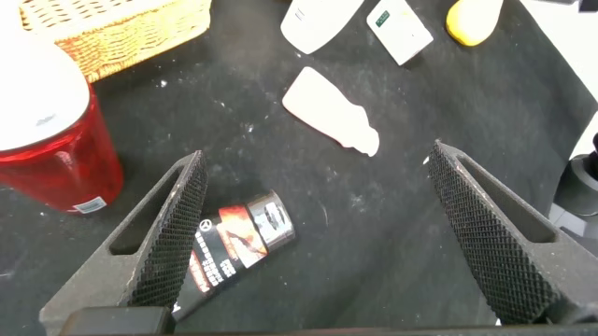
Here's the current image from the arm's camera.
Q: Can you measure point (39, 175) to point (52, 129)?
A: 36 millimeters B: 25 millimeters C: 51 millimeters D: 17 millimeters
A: A
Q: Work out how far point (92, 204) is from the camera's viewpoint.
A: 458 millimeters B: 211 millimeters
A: B
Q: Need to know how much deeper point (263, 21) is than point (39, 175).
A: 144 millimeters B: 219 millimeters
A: B
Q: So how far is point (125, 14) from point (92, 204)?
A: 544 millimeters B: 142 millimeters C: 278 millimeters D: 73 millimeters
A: B
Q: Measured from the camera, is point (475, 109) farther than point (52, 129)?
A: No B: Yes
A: B
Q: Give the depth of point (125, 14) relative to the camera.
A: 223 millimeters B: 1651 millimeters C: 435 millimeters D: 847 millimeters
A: A
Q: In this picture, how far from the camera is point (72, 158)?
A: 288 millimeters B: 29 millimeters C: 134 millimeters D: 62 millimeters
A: C
